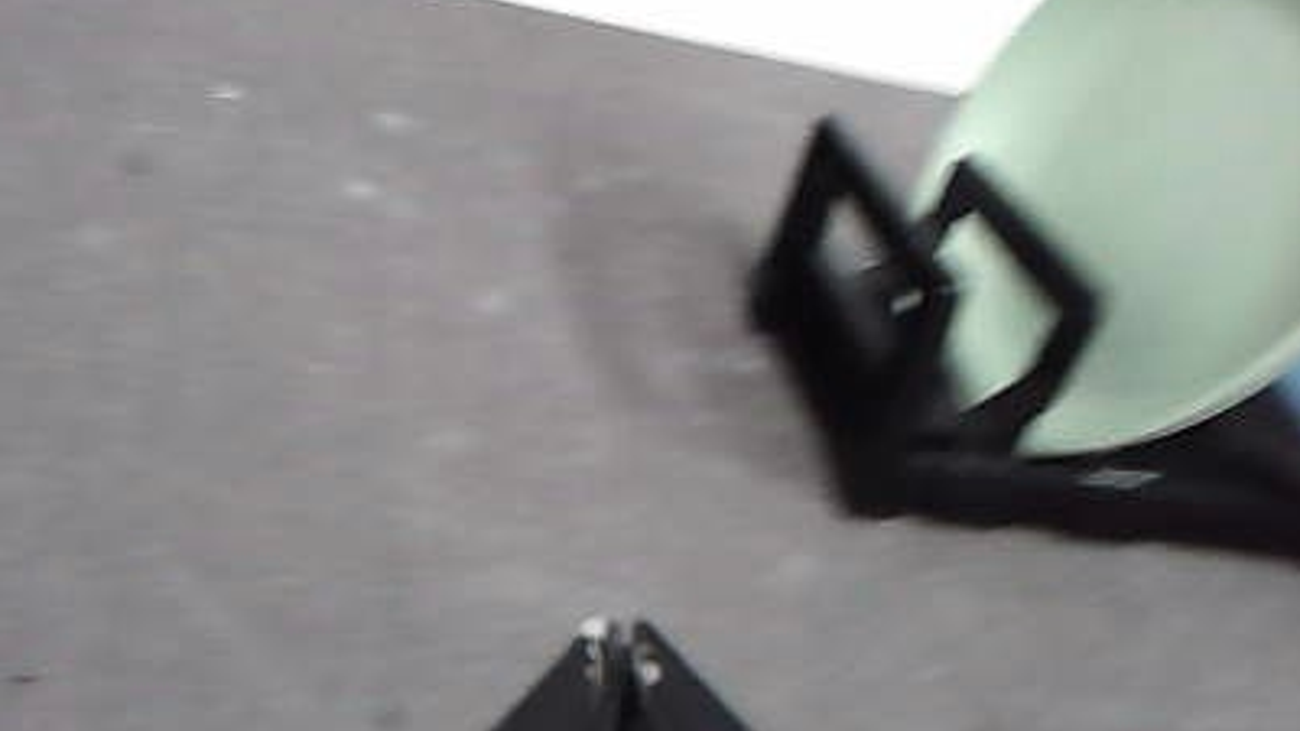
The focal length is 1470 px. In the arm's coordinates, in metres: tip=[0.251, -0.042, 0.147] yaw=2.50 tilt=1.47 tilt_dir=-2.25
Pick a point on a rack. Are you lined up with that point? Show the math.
Rack: at (921, 359)
Where the gripper would land if lowered vertically: below the picture
Gap right in the picture ≈ 0.110 m
Gap up in the picture ≈ 0.263 m
Picture right, in the arm's axes = (cos(yaw), sin(yaw)) = (cos(2.50), sin(2.50)) = (-0.801, 0.598)
Picture up, in the arm's axes = (-sin(yaw), cos(yaw)) = (-0.598, -0.801)
Move = gap right × picture right + gap up × picture up = 0.110 × (-0.801, 0.598) + 0.263 × (-0.598, -0.801) = (-0.245, -0.145) m
Goal = tip + move = (0.251, -0.042) + (-0.245, -0.145) = (0.006, -0.187) m
Length of the move = √((-0.245)² + (-0.145)²) = 0.285 m
Lined up (within 0.02 m)? 0.285 ≥ 0.02, so no
